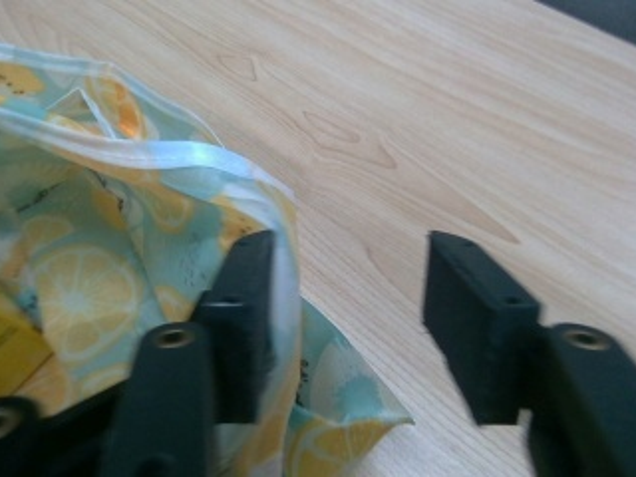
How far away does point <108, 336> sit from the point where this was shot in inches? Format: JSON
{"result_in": 6.7}
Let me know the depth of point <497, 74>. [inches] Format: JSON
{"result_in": 10.4}
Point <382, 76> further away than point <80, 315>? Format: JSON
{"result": true}
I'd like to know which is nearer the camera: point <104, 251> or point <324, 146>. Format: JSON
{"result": "point <104, 251>"}
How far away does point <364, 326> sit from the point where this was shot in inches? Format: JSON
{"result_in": 7.4}
